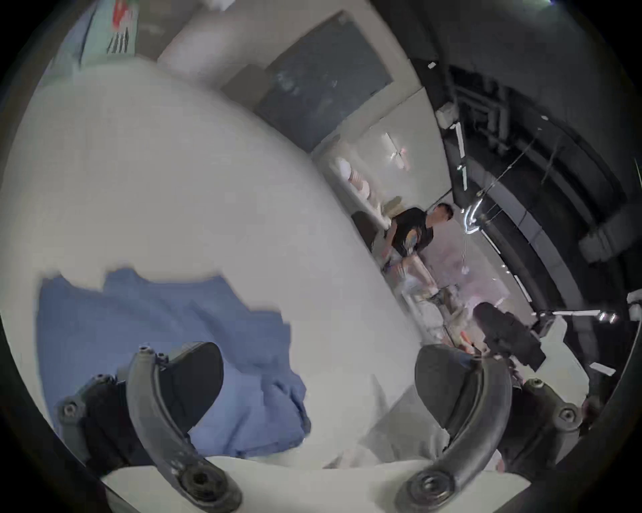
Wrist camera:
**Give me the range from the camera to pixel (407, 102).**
Around 2.398 meters

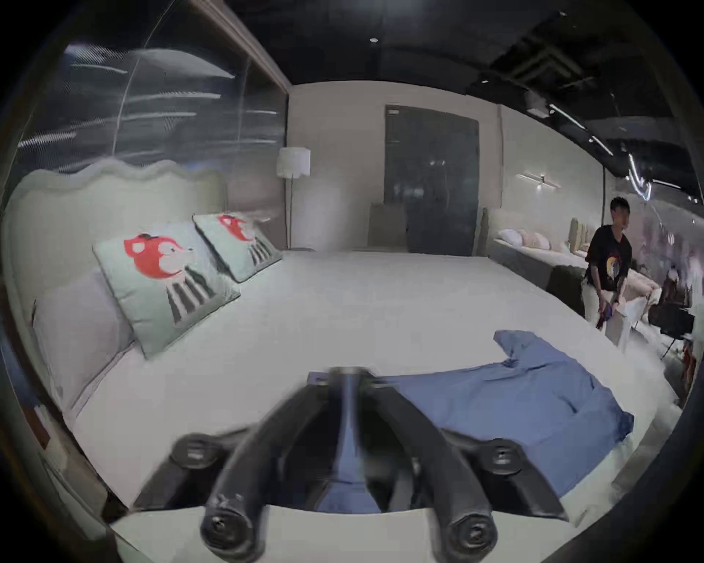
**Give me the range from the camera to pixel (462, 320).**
Around 0.564 meters

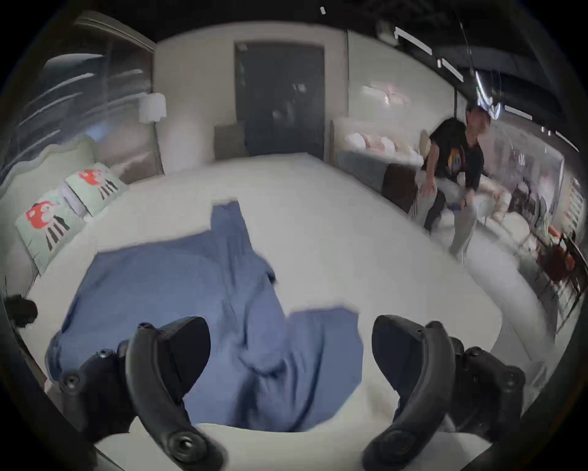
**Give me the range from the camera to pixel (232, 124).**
Around 1.612 meters

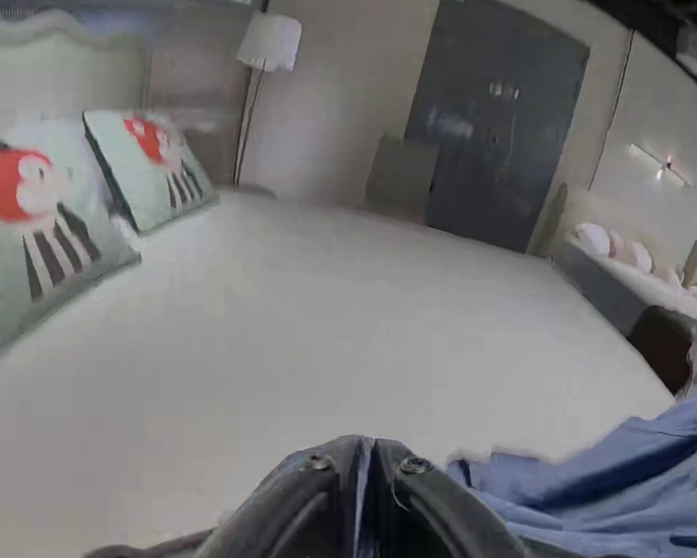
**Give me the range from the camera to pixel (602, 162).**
Around 2.513 meters

